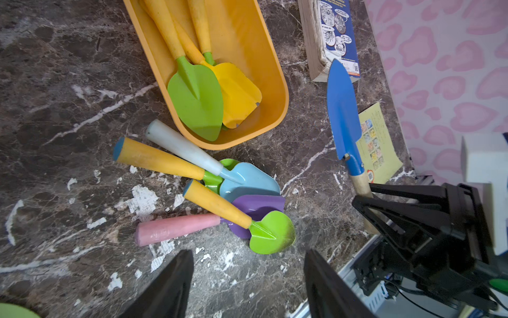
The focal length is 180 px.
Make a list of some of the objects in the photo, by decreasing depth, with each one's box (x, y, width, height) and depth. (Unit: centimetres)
yellow paper sheet: [357, 102, 45, 82], 44.2 cm
book: [298, 0, 62, 82], 36.0 cm
yellow plastic bin: [124, 0, 165, 150], 29.3 cm
green trowel: [183, 180, 113, 74], 27.5 cm
purple trowel: [135, 195, 150, 51], 26.9 cm
green trowel: [144, 0, 79, 141], 25.5 cm
green trowel: [113, 137, 125, 56], 18.1 cm

